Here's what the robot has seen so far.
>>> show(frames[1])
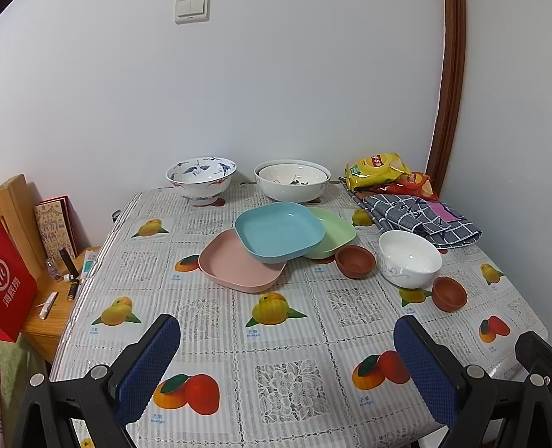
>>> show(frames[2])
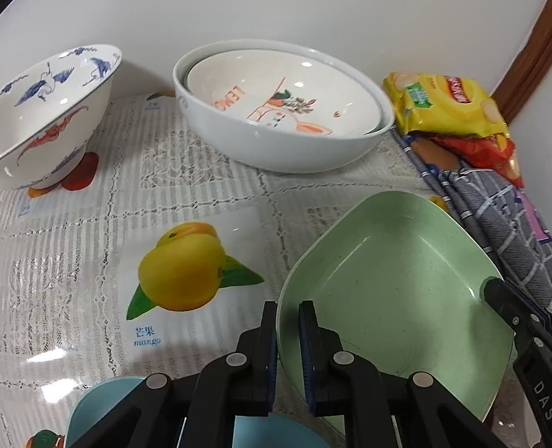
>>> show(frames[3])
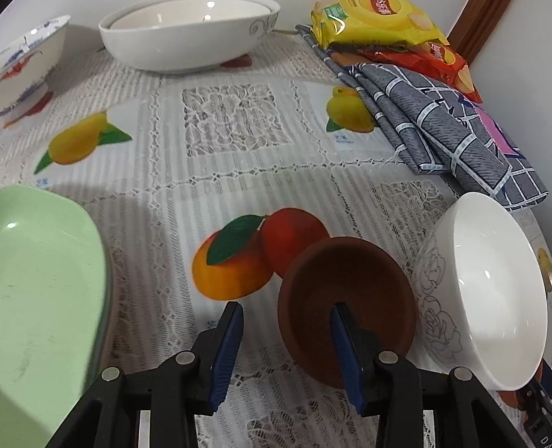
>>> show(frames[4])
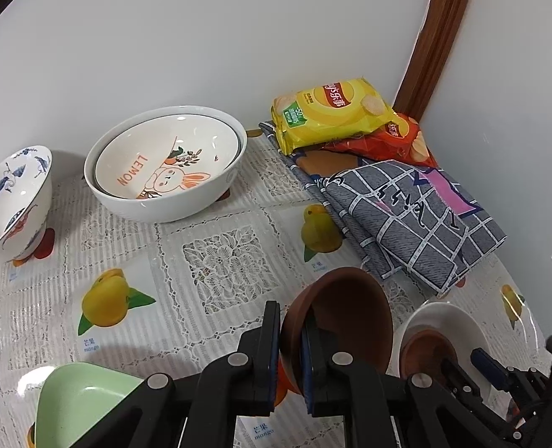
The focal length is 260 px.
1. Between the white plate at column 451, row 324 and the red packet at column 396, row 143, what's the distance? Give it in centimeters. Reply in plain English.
The 3D distance between the white plate at column 451, row 324 and the red packet at column 396, row 143 comes to 29.0 cm.
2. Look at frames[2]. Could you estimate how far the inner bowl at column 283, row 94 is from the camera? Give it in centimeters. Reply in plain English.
The estimated depth of the inner bowl at column 283, row 94 from the camera is 27.0 cm.
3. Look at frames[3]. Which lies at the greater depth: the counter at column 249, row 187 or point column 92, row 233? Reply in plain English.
Between the counter at column 249, row 187 and point column 92, row 233, the object deeper in the scene is the counter at column 249, row 187.
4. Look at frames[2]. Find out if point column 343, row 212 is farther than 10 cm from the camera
yes
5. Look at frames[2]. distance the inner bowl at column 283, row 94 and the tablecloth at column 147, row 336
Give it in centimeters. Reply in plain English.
The actual distance between the inner bowl at column 283, row 94 and the tablecloth at column 147, row 336 is close to 27.0 cm.
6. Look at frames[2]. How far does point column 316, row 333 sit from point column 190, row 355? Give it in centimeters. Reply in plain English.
The distance separating point column 190, row 355 and point column 316, row 333 is roughly 8.2 cm.
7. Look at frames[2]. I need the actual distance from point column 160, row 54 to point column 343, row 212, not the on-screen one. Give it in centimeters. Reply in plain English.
A straight line from point column 160, row 54 to point column 343, row 212 would be 26.5 cm long.
